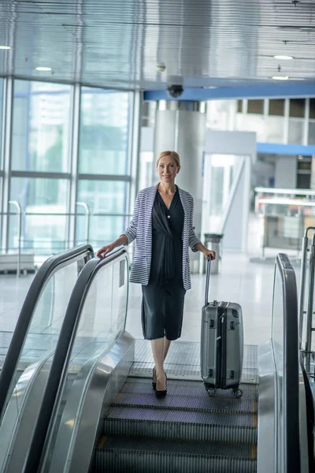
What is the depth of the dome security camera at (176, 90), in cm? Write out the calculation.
Opposite edges: (167, 89), (183, 89)
Real size ≈ 28.9 cm
Apparent size = 183 − 167 = 16 px
Focal length ≈ 740 px
Distance from the camera = focal length × real size ÷ apparent size = 740 × 28.9 ÷ 16 = 1336.6 cm
